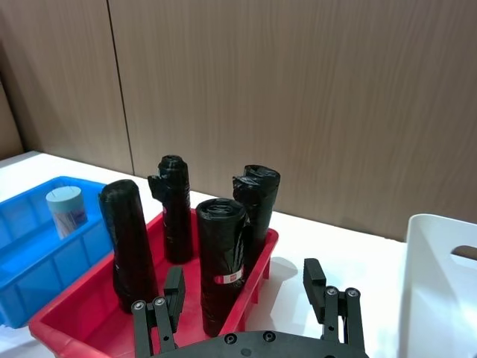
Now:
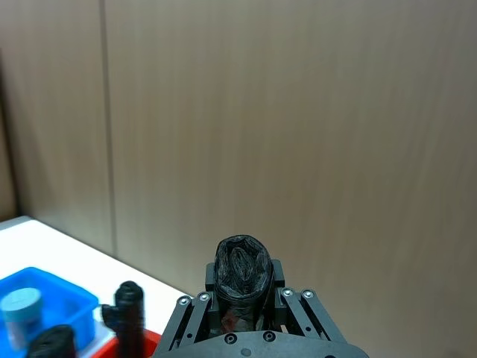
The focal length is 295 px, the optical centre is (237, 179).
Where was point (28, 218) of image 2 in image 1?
[38, 153]
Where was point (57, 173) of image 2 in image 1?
[62, 98]
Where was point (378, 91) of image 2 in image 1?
out of view
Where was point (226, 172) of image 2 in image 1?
[243, 60]
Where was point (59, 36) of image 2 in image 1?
out of view
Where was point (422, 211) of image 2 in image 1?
[439, 61]
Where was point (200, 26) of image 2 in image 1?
out of view
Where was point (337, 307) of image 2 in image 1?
[358, 175]
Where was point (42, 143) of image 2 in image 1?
[40, 68]
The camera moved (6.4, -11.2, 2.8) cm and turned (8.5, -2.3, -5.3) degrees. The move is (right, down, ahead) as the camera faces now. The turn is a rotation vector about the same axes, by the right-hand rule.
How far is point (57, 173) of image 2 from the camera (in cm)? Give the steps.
Same point in image 1: (62, 98)
Lens distortion: small
Without the rotation = (62, 98) rotated by (-8.5, 2.3, 5.3) degrees = (89, 130)
Shift in y = 130 - 173 = -43 px
Pixels from centre = 130 - 179 = -49 px
Depth = (focal length · move down - pixels from centre · move ahead) / shift = (295 · (-11.2) - (-49) · 2.8) / (-43) = (-3304 - (-137.2)) / (-43) = -3166.8 / (-43) = 73.6 cm
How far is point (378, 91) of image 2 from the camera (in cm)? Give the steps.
Same point in image 1: out of view, so can't triangulate
Depth by eye ≈ 35.4 cm
